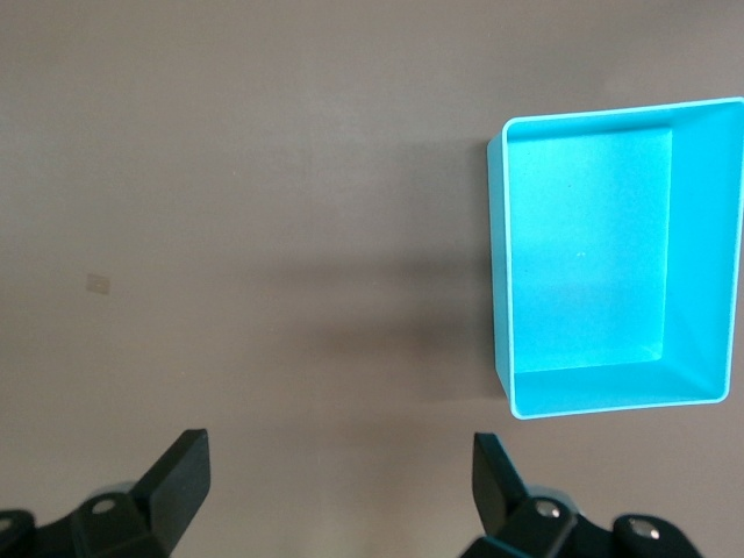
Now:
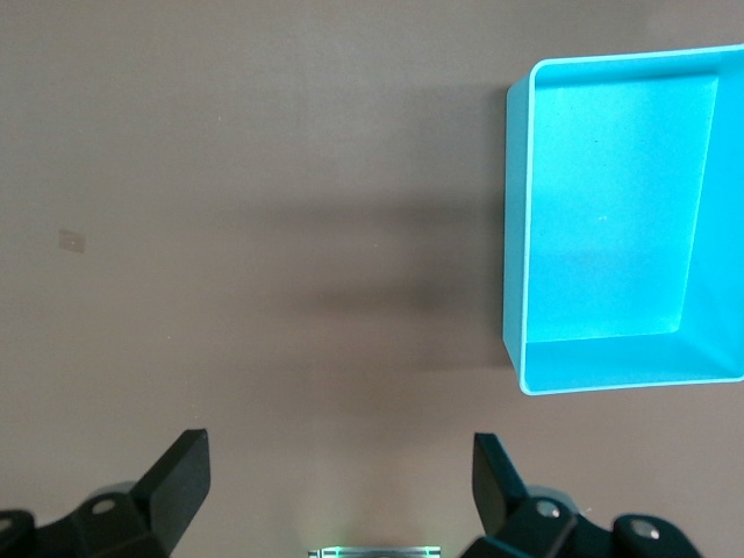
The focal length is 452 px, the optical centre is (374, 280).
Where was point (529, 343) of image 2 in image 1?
[518, 372]
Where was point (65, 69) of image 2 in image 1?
[102, 134]
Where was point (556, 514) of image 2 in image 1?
on the gripper
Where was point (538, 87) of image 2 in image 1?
[511, 141]
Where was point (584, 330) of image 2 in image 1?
[571, 360]
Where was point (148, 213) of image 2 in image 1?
[167, 258]
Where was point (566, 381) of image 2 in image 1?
[555, 406]
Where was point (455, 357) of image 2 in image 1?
[451, 388]
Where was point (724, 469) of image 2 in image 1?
[722, 498]
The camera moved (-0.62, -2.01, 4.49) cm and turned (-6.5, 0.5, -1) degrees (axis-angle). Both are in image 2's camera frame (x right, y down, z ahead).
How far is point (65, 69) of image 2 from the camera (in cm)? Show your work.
In image 1: (102, 134)
Lens distortion: small
Corrected for the turn = (102, 134) rotated by (6.5, -0.5, 1) degrees = (87, 69)
Shift in x = 87 - 65 = 22 px
Pixels from centre = 87 - 374 = -287 px
Depth = (focal length * move right - pixels from centre * move ahead) / shift = (452 * (-0.62) - (-287) * 4.49) / 22 = (-280.24 - (-1288.63)) / 22 = 1008.39 / 22 = 45.8 cm
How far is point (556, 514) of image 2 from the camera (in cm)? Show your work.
In image 1: it moves with the camera, so can't triangulate
Estimated depth ≈ 10.2 cm
